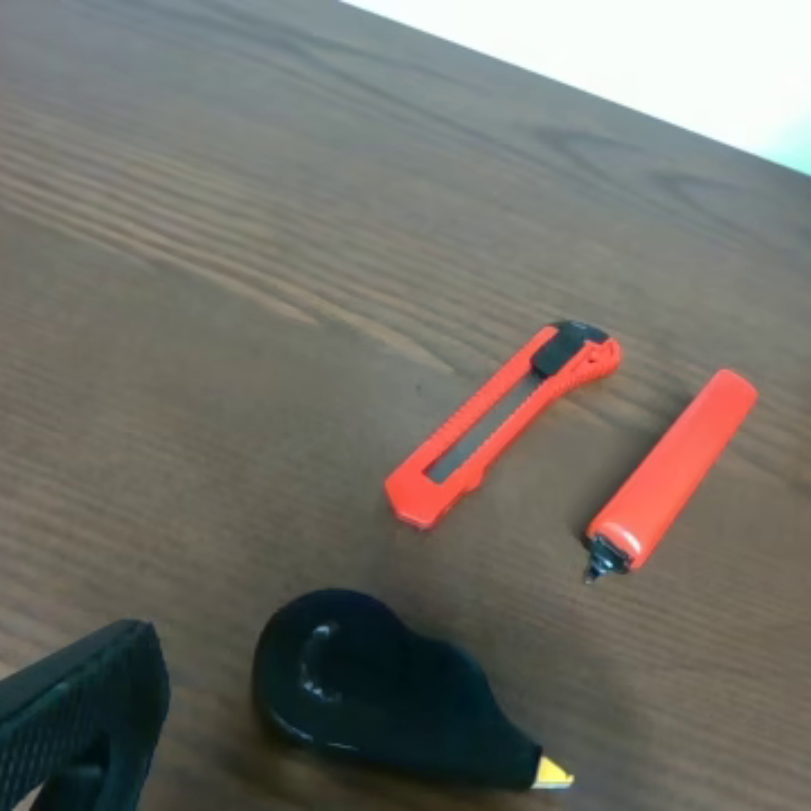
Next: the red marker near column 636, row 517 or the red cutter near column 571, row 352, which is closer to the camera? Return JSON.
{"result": "red marker"}
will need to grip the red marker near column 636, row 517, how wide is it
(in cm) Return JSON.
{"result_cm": 2.1}
